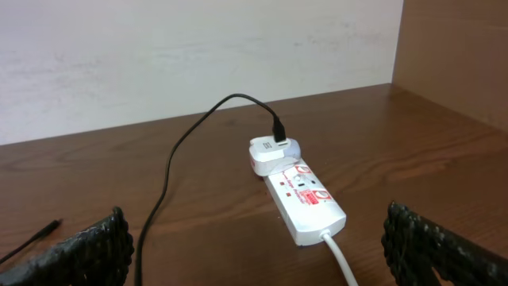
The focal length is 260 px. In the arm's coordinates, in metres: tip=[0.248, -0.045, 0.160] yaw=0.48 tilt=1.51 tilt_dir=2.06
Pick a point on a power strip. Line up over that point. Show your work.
Power strip: at (313, 214)
Going straight down, the gripper lands: below the picture
Gap right in the picture ~ 0.057 m
Gap up in the picture ~ 0.148 m
Picture right, in the arm's axes = (cos(yaw), sin(yaw)) = (cos(0.48), sin(0.48)) = (0.887, 0.462)
Picture up, in the arm's axes = (-sin(yaw), cos(yaw)) = (-0.462, 0.887)
Move = gap right * picture right + gap up * picture up = 0.057 * (0.887, 0.462) + 0.148 * (-0.462, 0.887) = (-0.018, 0.158) m
Goal = tip + move = (0.248, -0.045) + (-0.018, 0.158) = (0.230, 0.113) m
Distance to move = sqrt((-0.018)**2 + 0.158**2) = 0.159 m
Lined up before the move (within 0.02 m)? 0.159 >= 0.02, so no
